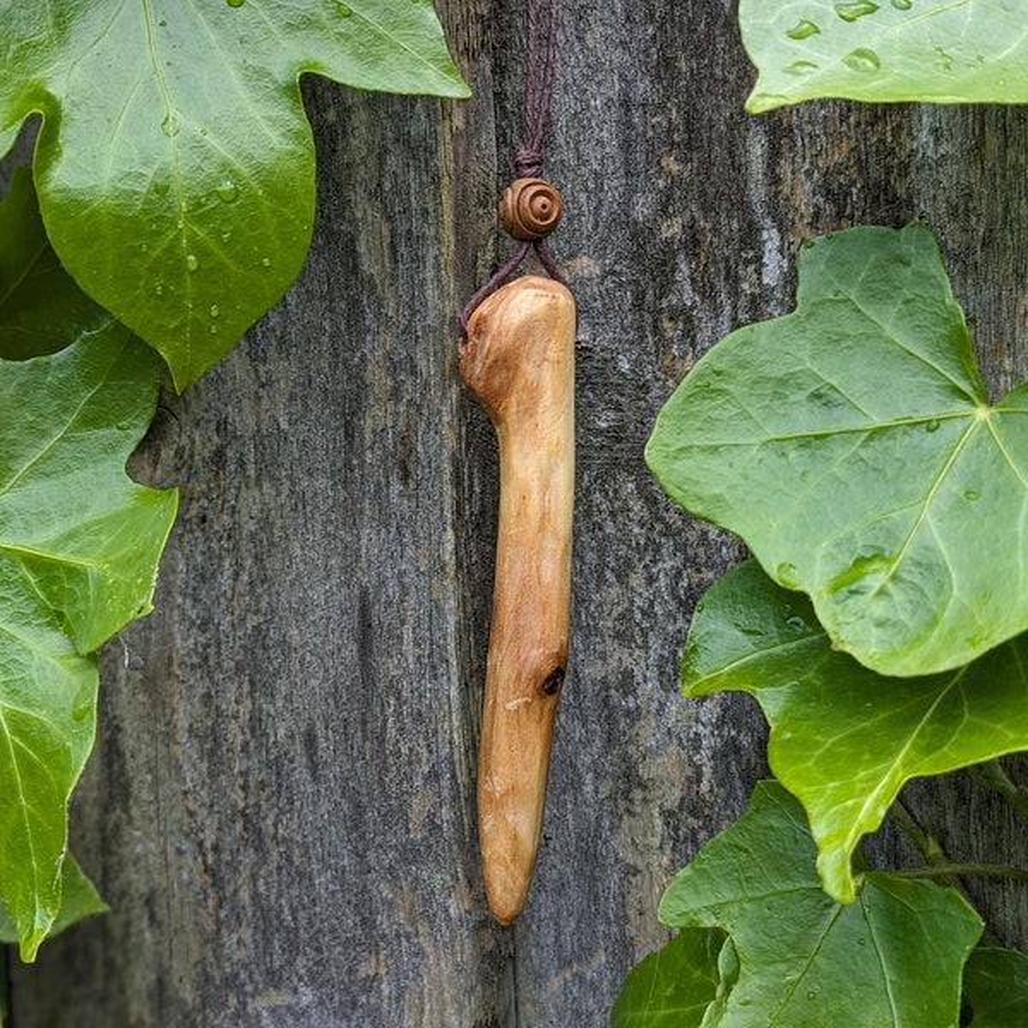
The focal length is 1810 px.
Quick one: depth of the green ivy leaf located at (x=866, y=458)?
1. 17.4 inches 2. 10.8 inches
2
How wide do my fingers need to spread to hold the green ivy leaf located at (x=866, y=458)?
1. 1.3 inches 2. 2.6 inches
2
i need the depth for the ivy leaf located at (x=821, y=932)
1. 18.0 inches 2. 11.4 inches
2
